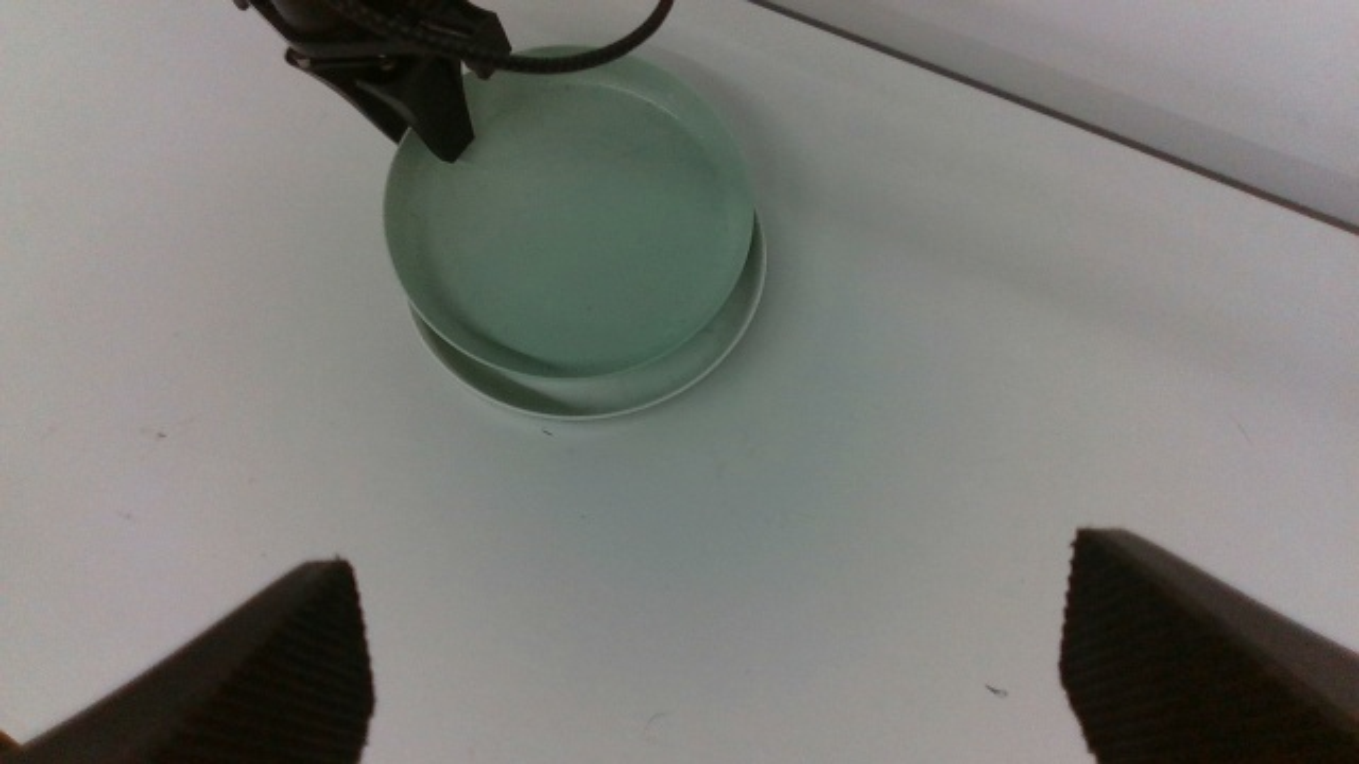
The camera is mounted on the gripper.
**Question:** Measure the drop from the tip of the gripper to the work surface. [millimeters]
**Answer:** 312 millimeters.

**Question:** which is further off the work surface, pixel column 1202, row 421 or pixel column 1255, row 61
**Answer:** Pixel column 1255, row 61.

